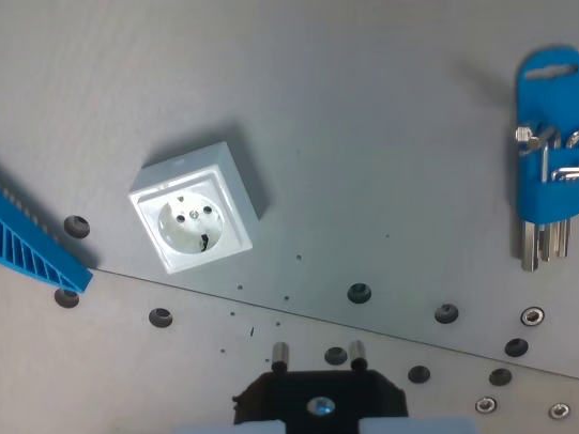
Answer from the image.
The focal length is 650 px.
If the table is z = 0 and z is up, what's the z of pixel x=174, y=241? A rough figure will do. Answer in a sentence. It's 5 cm up.
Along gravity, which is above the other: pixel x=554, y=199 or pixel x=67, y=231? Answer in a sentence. Pixel x=554, y=199 is higher.
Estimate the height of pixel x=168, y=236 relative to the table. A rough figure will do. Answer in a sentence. Its height is 5 cm.
